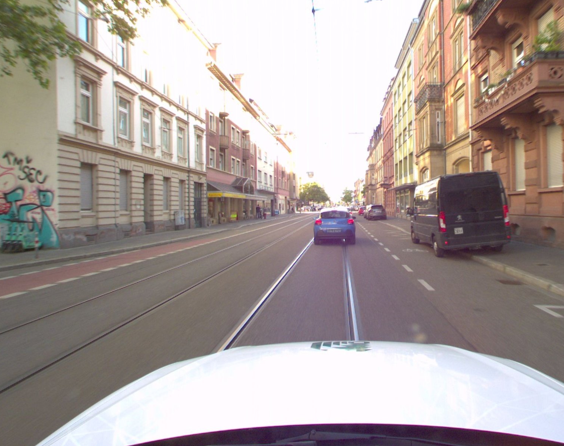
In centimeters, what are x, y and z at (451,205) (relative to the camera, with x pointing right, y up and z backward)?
(494, 48, -981)

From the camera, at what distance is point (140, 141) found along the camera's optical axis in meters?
21.3

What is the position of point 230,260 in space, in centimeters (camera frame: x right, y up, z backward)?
(-141, -105, -1096)

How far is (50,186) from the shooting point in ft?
50.7

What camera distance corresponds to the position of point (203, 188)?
30561 millimetres

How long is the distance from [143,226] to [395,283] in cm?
1764

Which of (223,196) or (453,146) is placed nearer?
(453,146)

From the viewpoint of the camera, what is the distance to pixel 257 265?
31.9 feet

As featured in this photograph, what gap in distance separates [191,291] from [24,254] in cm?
1040

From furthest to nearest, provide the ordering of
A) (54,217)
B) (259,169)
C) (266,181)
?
(266,181), (259,169), (54,217)

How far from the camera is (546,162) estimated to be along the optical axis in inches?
422

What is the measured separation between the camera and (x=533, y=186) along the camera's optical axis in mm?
11214

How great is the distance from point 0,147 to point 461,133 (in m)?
21.6

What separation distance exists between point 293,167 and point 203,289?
73304mm

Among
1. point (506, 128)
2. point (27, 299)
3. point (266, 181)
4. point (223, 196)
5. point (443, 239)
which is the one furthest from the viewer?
point (266, 181)

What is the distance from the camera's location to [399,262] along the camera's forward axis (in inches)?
374

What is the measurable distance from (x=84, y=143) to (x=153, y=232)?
7.41 meters

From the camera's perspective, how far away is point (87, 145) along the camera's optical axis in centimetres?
1672

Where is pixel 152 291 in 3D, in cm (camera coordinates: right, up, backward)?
(-230, -122, -711)

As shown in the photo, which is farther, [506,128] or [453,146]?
[453,146]

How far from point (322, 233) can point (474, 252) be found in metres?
5.59

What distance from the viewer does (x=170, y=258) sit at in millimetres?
12151

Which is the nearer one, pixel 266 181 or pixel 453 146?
pixel 453 146
